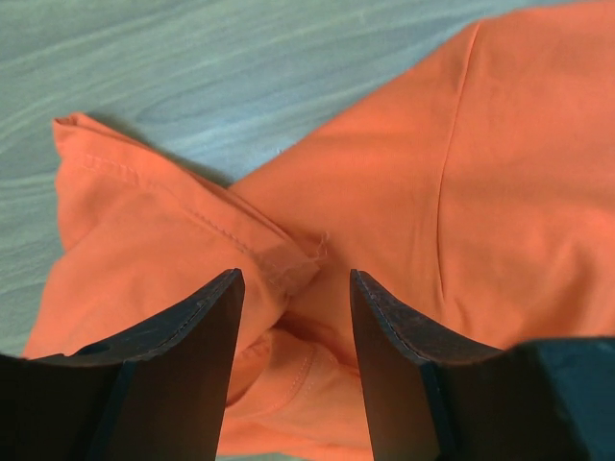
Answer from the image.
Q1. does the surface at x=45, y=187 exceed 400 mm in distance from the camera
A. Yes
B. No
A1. B

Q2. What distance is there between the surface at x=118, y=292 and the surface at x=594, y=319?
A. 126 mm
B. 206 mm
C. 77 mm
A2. B

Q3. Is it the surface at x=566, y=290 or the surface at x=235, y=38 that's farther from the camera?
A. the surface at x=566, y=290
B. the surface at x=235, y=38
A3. B

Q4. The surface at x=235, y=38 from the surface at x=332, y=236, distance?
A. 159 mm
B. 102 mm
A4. B

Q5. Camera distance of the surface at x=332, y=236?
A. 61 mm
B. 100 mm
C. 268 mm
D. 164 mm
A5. D

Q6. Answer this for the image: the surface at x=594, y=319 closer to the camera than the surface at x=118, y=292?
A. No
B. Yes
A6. B

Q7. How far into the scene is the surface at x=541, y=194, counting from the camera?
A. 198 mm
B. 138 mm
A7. B

